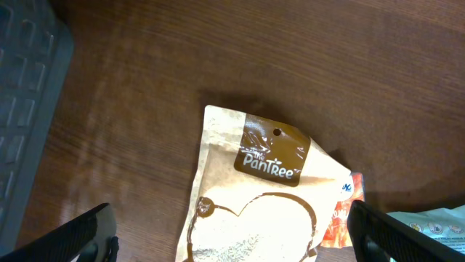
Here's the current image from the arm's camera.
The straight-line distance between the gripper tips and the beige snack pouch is 6 inches.
